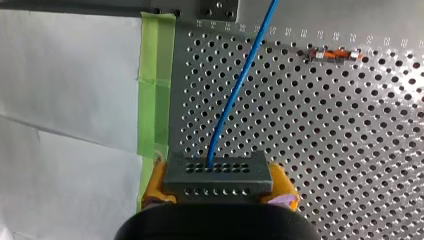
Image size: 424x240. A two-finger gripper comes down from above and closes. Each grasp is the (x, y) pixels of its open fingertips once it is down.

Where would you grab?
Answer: [[328, 71], [335, 36]]

